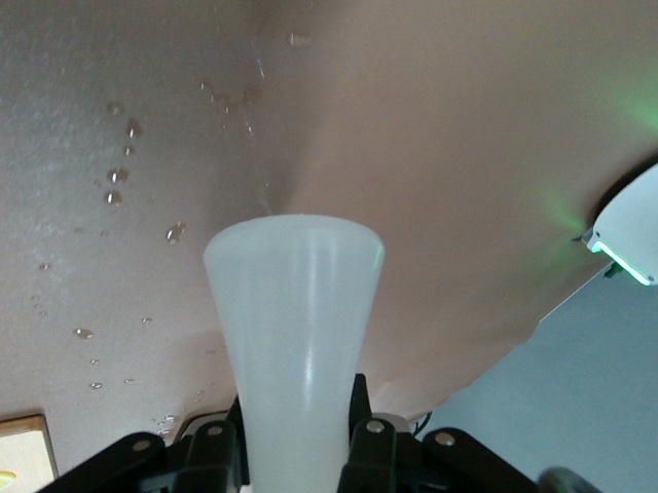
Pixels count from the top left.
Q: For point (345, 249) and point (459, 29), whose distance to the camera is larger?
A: point (459, 29)
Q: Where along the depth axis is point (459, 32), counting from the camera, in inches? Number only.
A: 10
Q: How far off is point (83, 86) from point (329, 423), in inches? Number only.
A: 8
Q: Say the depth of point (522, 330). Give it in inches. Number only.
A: 32
